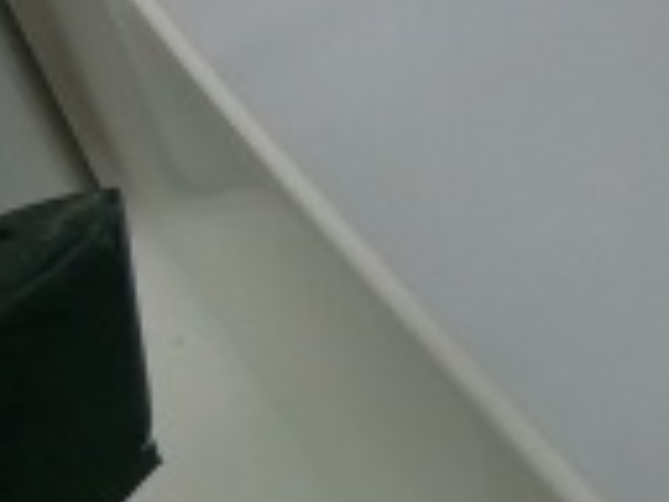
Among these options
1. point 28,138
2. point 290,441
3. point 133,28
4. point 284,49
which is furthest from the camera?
point 284,49

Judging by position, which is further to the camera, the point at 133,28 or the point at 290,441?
the point at 290,441

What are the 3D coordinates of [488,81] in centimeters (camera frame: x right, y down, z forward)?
(4.2, -4.6, 30.5)

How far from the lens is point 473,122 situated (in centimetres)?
29.5

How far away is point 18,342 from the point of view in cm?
8.3

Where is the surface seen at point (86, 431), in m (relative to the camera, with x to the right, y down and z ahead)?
(-0.018, 0.013, 0.092)

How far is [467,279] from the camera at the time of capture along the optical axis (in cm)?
26.0

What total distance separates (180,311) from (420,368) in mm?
133

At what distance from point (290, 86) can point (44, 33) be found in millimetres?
67

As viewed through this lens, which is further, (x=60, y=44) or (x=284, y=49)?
(x=284, y=49)

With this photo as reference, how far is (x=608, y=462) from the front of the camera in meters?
0.222

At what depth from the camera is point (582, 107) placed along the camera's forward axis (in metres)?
0.294

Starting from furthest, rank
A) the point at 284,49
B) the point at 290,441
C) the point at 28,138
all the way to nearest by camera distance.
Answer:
the point at 284,49 → the point at 28,138 → the point at 290,441

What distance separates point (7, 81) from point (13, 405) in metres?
0.191

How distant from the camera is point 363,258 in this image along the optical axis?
0.457 ft

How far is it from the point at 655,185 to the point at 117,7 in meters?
0.137

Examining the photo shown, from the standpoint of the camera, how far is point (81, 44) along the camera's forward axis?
25.0 centimetres

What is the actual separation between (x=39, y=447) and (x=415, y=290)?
0.177 meters

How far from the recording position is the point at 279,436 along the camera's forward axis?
9.28 inches

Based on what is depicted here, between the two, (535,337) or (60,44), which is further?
(60,44)

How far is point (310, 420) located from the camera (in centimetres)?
21.5

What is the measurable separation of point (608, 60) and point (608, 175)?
4.6 cm

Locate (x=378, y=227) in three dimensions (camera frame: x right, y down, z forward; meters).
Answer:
(0.011, -0.006, 0.275)
